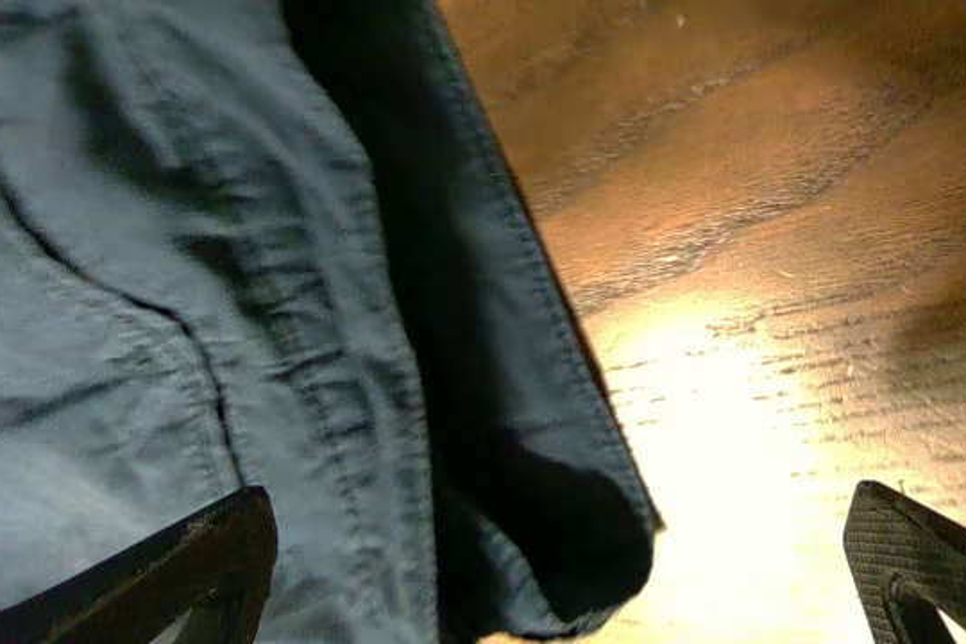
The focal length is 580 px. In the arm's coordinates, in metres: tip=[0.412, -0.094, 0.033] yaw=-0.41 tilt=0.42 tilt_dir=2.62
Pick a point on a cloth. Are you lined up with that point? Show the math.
Cloth: at (281, 321)
Spot straight below the gripper: (644, 393)
Offset right in the picture ≈ -0.108 m
Offset up in the picture ≈ 0.003 m
Picture right, in the arm's axes = (cos(yaw), sin(yaw)) = (cos(-0.41), sin(-0.41)) = (0.917, -0.399)
Picture up, in the arm's axes = (-sin(yaw), cos(yaw)) = (0.399, 0.917)
Move = offset right · picture right + offset up · picture up = -0.108 · (0.917, -0.399) + 0.003 · (0.399, 0.917) = (-0.098, 0.046) m
New position = tip + move = (0.412, -0.094) + (-0.098, 0.046) = (0.314, -0.048) m
Length of the move = √((-0.098)² + 0.046²) = 0.108 m
Lined up (within 0.02 m)? 0.108 ≥ 0.02, so no
